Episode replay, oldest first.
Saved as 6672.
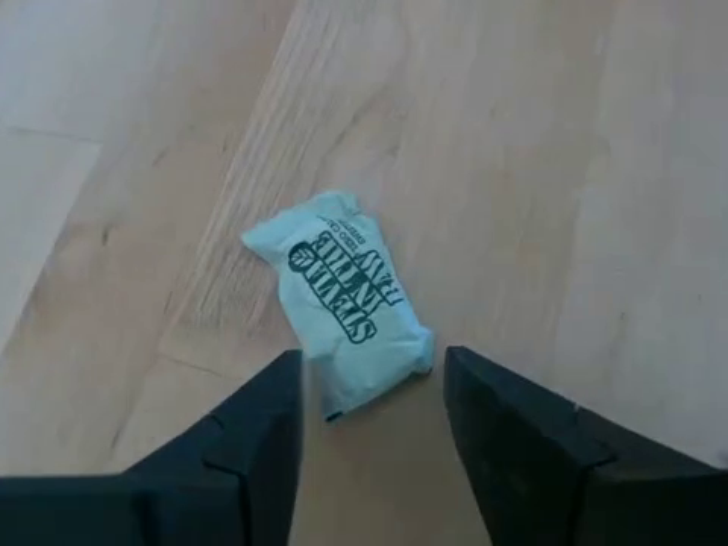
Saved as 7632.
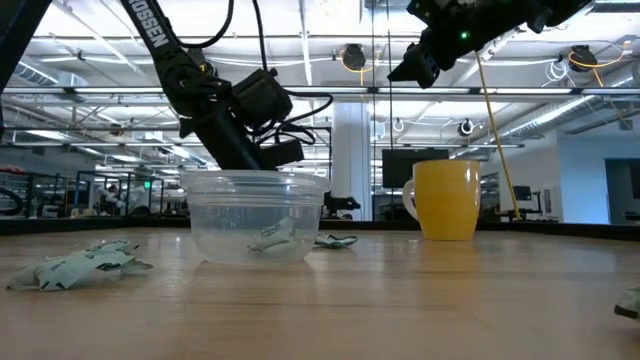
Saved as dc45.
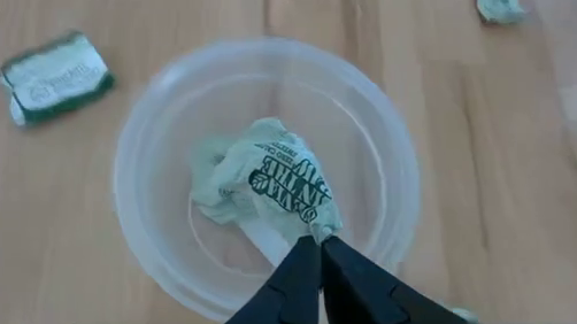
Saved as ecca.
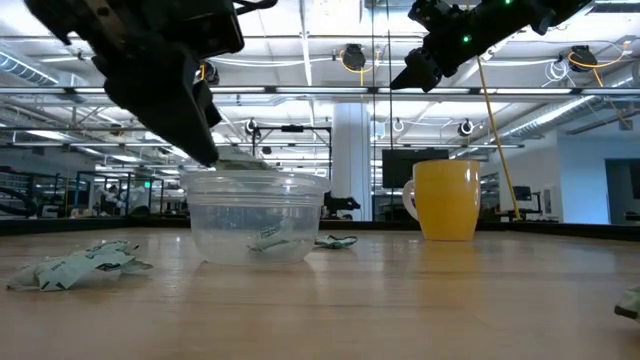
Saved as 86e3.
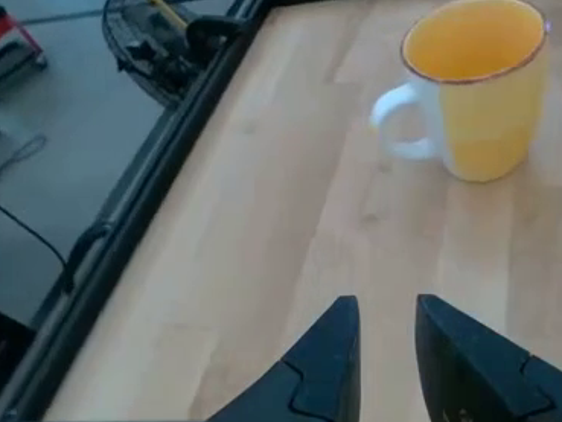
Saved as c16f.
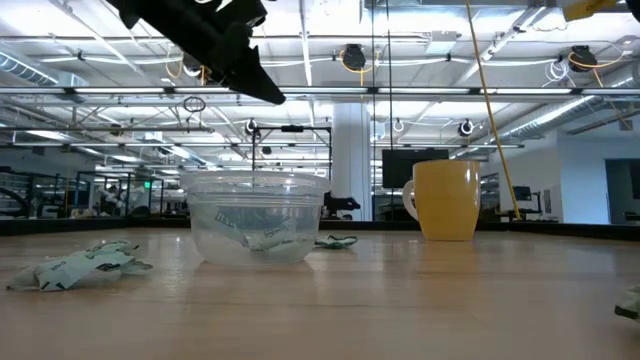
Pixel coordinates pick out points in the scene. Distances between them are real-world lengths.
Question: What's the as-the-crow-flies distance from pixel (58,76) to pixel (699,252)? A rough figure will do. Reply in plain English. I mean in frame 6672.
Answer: Somewhere around 19 centimetres.

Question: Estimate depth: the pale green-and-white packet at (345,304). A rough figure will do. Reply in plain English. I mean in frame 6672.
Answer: 11 centimetres, roughly.

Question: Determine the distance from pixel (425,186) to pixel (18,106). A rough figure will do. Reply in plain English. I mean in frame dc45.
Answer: About 20 centimetres.

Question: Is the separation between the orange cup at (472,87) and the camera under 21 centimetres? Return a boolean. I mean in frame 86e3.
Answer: False

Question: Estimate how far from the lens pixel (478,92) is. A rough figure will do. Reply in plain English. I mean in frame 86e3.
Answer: About 27 centimetres.

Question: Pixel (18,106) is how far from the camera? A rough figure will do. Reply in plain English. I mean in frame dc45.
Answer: Estimated at 17 centimetres.

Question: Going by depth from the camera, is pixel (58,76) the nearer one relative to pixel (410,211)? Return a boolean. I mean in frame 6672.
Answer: False

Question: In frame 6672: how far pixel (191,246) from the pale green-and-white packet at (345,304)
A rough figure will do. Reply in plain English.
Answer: I'd say 5 centimetres.

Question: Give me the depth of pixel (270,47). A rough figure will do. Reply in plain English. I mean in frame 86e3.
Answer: Approximately 57 centimetres.

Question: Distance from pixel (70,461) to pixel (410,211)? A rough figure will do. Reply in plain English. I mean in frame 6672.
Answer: approx 10 centimetres

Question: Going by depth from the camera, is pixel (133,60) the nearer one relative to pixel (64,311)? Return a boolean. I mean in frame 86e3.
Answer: False

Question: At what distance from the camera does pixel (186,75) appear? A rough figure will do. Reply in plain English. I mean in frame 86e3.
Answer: About 179 centimetres.

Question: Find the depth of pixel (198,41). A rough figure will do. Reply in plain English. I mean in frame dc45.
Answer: Somewhere near 20 centimetres.

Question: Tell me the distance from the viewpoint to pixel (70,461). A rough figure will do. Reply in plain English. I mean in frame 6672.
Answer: Looks like 12 centimetres.

